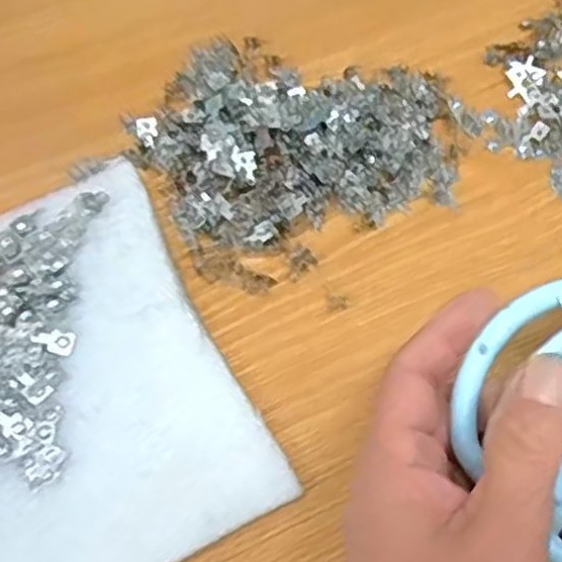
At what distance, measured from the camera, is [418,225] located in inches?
13.47

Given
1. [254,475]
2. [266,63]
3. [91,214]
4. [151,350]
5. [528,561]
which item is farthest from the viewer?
[266,63]

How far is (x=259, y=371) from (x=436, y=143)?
0.477 ft

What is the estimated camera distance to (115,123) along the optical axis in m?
0.398

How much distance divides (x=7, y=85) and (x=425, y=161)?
22.7 cm

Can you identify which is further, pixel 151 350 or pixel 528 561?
pixel 151 350

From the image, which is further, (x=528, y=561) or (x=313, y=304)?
(x=313, y=304)

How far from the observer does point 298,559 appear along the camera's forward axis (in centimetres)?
27.9

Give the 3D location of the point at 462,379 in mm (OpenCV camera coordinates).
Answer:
(65, 36, 249)

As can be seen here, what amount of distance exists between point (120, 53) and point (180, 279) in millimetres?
152

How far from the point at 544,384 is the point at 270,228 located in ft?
0.574

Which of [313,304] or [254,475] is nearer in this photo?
[254,475]

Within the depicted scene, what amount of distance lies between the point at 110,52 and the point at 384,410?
0.283 m

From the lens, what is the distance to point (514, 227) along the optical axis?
335 millimetres

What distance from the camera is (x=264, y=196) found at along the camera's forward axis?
357mm

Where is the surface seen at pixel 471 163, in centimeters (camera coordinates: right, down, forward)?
(9.6, -5.9, 35.6)

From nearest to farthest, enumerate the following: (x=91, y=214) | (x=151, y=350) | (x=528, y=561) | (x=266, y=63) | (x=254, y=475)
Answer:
(x=528, y=561) < (x=254, y=475) < (x=151, y=350) < (x=91, y=214) < (x=266, y=63)

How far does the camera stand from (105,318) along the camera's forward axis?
0.337 m

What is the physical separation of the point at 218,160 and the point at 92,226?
0.067 metres

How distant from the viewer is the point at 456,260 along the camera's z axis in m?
0.331

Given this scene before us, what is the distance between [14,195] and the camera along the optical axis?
0.382 m

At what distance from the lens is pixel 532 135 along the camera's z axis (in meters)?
0.358

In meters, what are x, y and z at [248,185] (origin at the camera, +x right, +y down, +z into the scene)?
(-0.013, -0.045, 0.363)
